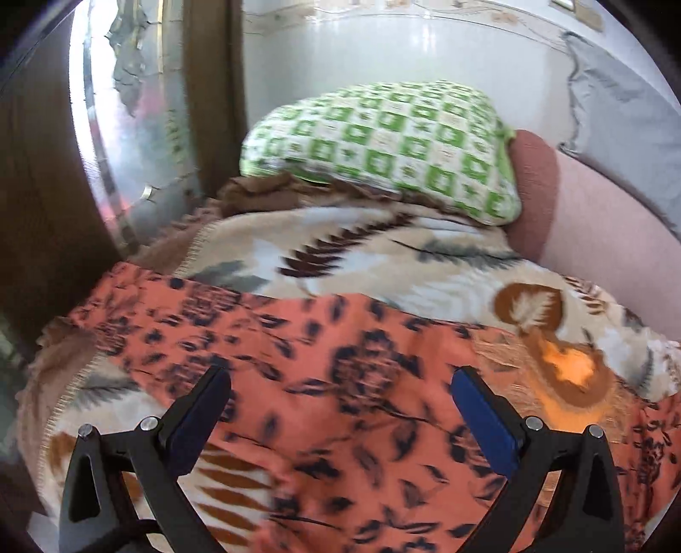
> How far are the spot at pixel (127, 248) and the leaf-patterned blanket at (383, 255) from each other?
73 cm
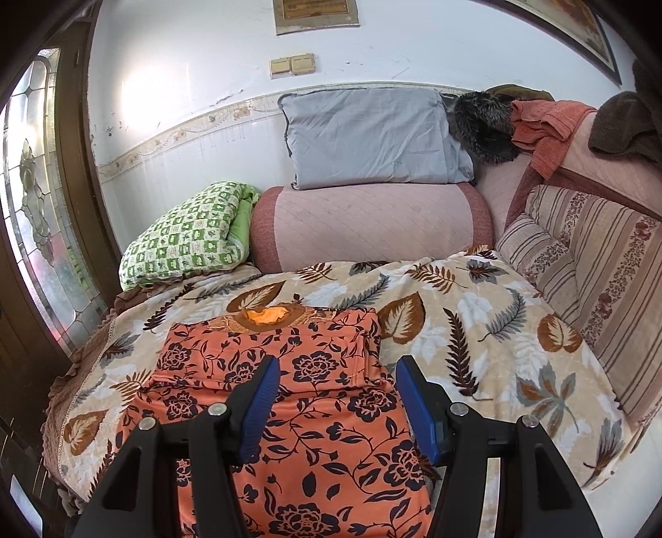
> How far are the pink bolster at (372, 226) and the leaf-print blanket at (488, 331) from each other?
44 cm
